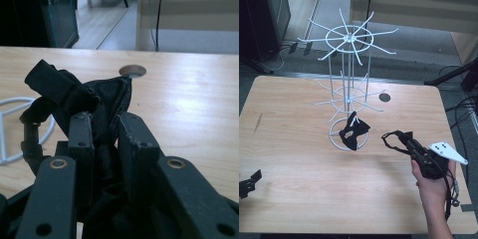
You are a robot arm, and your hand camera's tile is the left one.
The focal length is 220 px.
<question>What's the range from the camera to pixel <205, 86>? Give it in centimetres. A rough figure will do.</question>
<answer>36 centimetres</answer>
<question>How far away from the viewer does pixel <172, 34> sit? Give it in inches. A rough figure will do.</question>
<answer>83 inches</answer>
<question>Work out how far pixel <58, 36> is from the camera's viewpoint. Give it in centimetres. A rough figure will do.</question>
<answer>164 centimetres</answer>
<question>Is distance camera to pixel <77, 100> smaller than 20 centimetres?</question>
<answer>yes</answer>
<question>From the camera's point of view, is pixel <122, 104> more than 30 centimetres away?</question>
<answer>no</answer>
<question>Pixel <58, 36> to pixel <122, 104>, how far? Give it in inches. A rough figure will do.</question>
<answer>68 inches</answer>
